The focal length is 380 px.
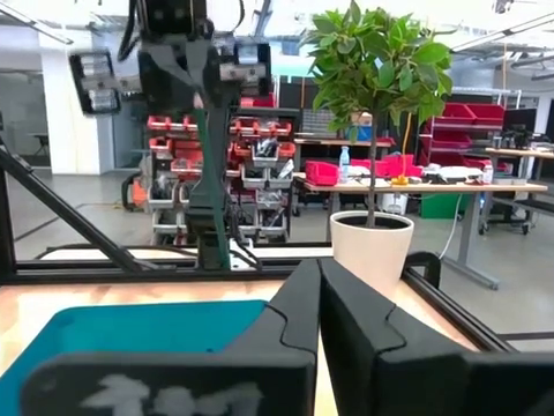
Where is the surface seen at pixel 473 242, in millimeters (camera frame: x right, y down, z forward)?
(1649, 286, 3099)

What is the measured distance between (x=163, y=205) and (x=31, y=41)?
13.538ft

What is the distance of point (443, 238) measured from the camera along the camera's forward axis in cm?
370.1

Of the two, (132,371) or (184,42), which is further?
(184,42)

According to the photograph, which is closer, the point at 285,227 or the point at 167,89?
the point at 167,89

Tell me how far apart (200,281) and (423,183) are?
223.3 centimetres

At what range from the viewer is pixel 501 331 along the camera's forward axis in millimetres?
2164

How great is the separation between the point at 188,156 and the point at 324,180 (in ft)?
2.85

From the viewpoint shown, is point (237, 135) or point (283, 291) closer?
point (283, 291)

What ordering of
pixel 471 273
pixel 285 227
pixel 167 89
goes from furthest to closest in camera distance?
pixel 471 273 > pixel 285 227 > pixel 167 89

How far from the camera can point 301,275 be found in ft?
0.30

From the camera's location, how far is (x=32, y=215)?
387.9 cm

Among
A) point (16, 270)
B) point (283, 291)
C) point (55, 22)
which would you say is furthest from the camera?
point (55, 22)

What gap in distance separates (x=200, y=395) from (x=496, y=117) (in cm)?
495.4

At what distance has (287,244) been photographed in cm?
90.6

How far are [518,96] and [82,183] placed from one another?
5.98m

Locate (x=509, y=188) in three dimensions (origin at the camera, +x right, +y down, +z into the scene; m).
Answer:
(1.628, -0.133, 2.583)

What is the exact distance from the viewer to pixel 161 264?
2.338 ft

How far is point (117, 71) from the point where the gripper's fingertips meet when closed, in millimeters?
309

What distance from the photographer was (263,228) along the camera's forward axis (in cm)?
236.7

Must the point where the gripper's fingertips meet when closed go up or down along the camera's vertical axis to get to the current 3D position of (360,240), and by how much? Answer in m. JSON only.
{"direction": "down", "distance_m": 0.030}

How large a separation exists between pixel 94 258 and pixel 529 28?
19.022 feet

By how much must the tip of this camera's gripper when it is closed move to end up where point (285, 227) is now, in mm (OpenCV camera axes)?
(45, 106, 2346)

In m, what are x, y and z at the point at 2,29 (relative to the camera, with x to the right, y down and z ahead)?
(-3.482, -2.264, 4.718)

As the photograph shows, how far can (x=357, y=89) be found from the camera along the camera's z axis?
1.802ft

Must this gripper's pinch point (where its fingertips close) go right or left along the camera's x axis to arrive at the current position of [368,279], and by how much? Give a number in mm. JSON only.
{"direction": "right", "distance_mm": 128}

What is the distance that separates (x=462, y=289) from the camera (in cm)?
272.3
